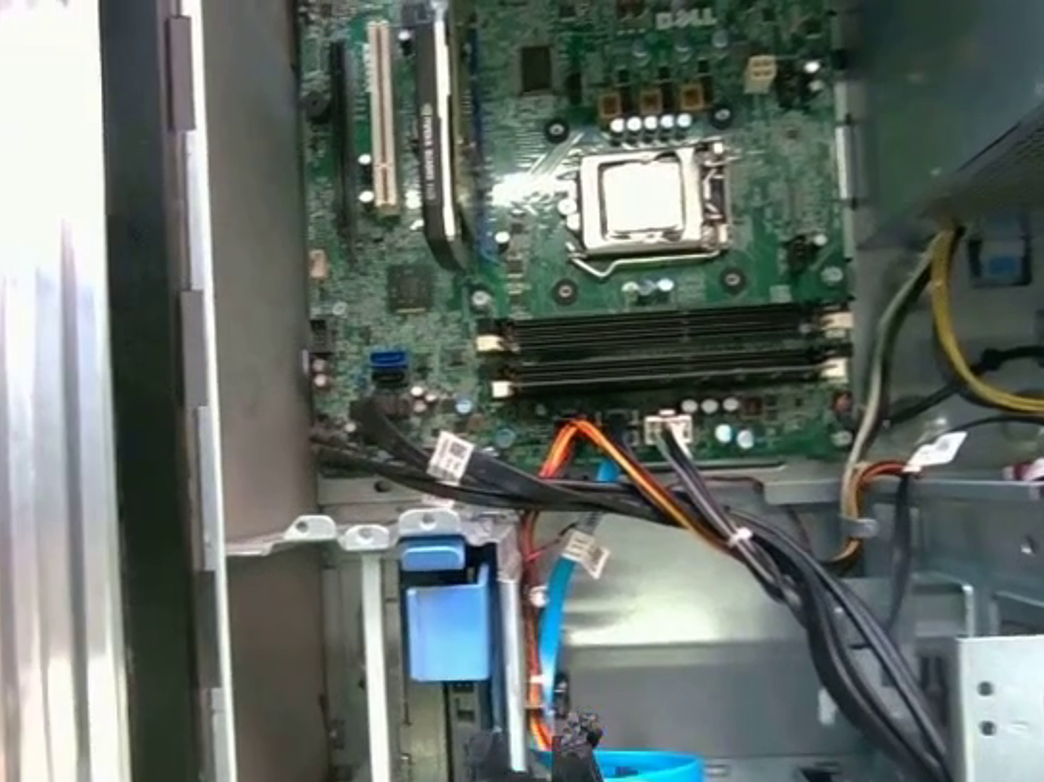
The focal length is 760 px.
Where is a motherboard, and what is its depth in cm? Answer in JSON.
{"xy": [575, 206], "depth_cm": 34.6}
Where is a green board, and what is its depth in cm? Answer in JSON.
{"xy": [525, 48], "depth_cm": 34.9}
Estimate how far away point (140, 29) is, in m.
0.201
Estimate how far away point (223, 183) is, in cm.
26.6
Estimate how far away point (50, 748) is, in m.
0.391
